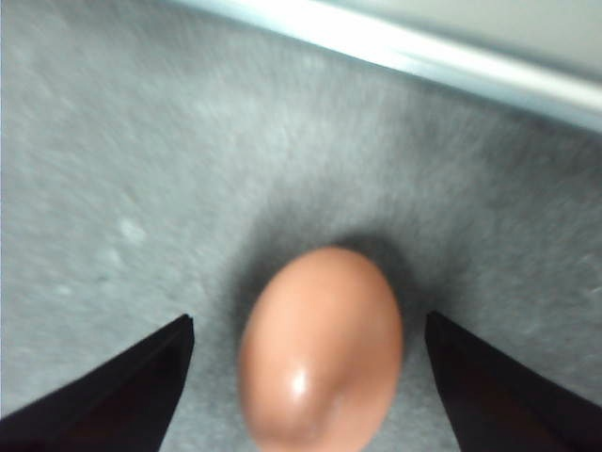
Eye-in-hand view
Looking through the camera, the egg at x=322, y=349 is about 106 mm away.
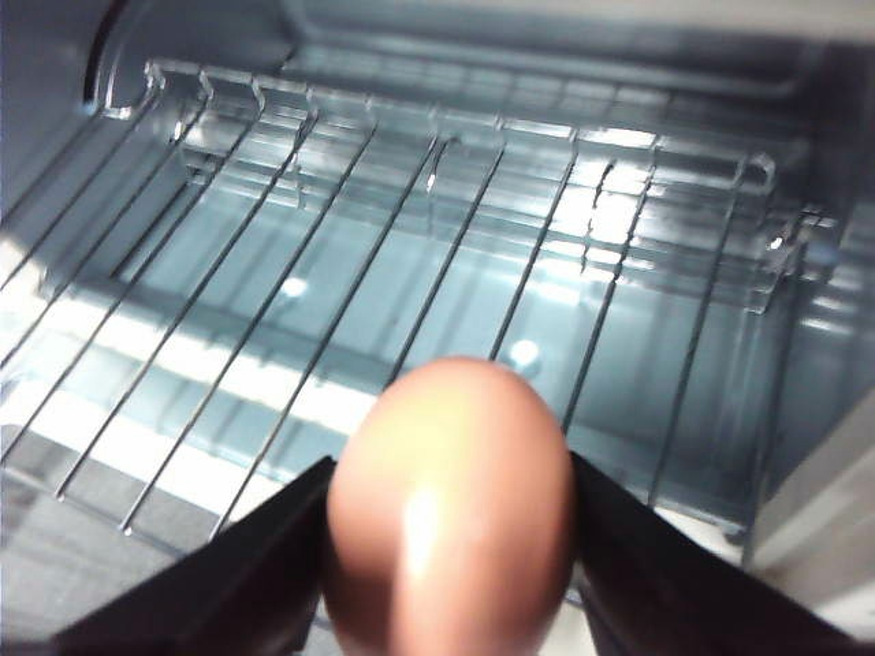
Looking through the camera, the egg at x=447, y=504 is about 86 mm away.
